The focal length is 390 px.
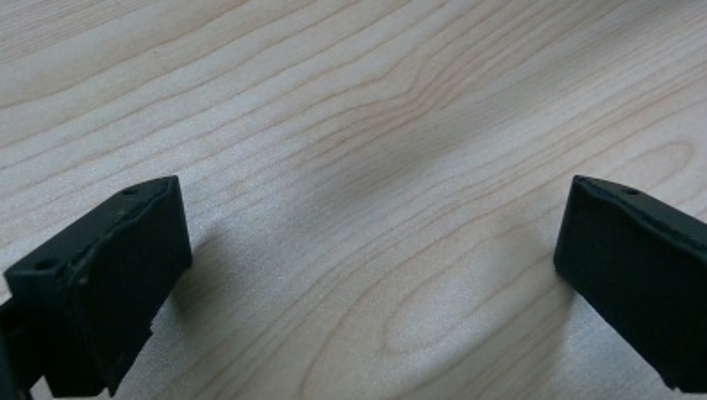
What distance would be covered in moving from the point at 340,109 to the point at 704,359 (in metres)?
0.104

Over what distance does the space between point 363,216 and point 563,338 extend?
0.207ft

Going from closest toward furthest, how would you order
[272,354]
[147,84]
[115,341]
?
[115,341] < [272,354] < [147,84]

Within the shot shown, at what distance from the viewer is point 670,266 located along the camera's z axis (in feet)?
0.217

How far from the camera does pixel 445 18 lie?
0.475 feet

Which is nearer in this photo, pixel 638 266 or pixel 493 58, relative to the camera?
pixel 638 266

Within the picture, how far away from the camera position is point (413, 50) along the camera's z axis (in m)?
0.138

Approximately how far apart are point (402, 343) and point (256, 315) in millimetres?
39

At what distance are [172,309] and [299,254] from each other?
36mm

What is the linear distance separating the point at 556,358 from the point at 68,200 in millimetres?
142

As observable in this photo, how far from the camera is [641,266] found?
0.072 metres

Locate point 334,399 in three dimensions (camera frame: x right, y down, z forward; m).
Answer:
(-0.005, 0.049, 0.096)

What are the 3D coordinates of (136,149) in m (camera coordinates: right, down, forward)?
(-0.067, -0.016, 0.118)

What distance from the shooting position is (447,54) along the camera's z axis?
0.139m

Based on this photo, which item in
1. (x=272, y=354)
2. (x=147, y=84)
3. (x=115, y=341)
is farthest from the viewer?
(x=147, y=84)

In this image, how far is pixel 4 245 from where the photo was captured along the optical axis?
0.104m

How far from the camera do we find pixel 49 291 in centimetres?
5.3

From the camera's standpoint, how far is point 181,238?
0.086m

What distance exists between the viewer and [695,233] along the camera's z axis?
2.61 inches

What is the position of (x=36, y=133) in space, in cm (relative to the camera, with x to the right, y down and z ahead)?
(-9.8, -2.1, 11.7)

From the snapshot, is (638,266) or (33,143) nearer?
(638,266)

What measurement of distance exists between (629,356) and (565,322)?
0.018m

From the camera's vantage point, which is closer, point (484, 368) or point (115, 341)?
point (115, 341)
